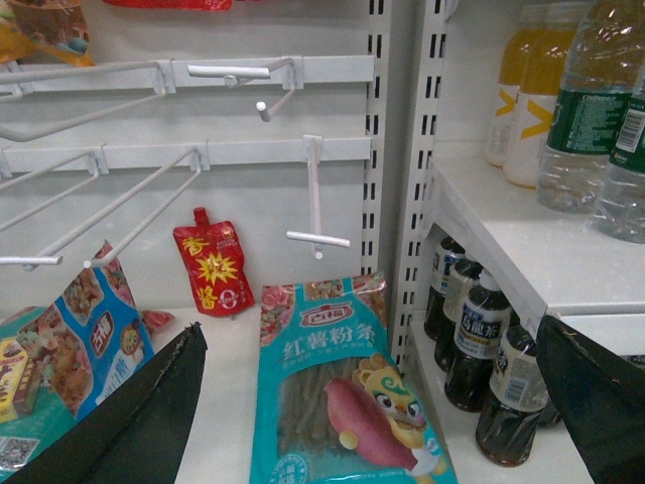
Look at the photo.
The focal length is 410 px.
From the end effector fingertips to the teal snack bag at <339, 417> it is thirty-six centimetres.
